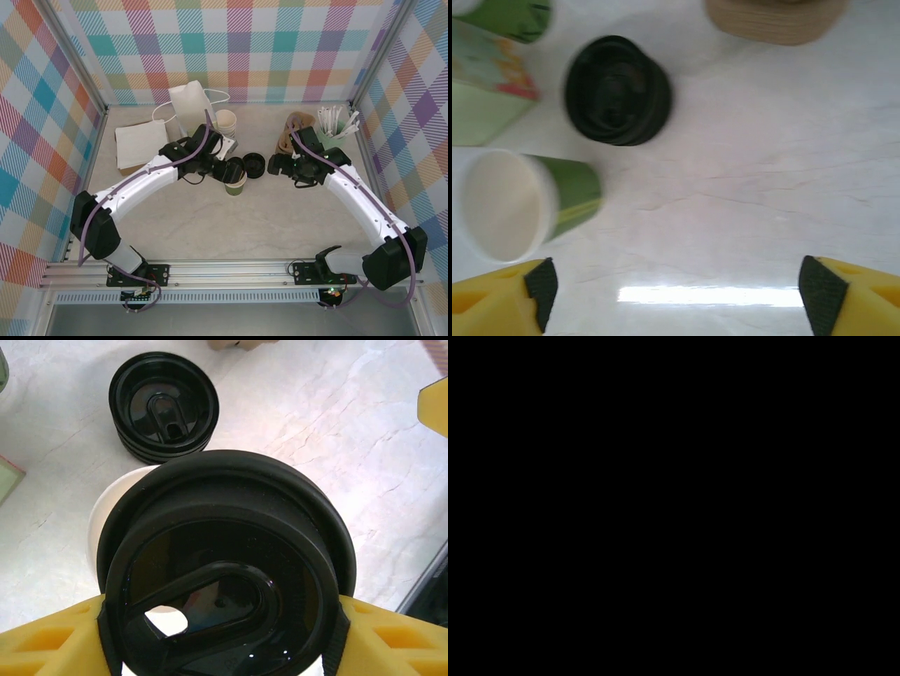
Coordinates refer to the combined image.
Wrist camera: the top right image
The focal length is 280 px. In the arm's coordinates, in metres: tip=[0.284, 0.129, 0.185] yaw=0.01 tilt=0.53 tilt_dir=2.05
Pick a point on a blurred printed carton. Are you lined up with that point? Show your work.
Blurred printed carton: pixel (483, 87)
Spot straight below the gripper: (724, 206)
Gap right in the picture ~ -0.221 m
Gap up in the picture ~ 0.117 m
Picture right, in the arm's axes = (cos(yaw), sin(yaw)) = (cos(0.01), sin(0.01)) = (1.000, 0.010)
Picture up, in the arm's axes = (-sin(yaw), cos(yaw)) = (-0.010, 1.000)
Move = gap right * picture right + gap up * picture up = -0.221 * (1.000, 0.010) + 0.117 * (-0.010, 1.000) = (-0.222, 0.115) m
Goal = tip + move = (0.284, 0.129) + (-0.222, 0.115) = (0.062, 0.244) m
Distance to move = sqrt((-0.222)**2 + 0.115**2) = 0.250 m
Lined up (within 0.02 m)? 0.250 >= 0.02, so no
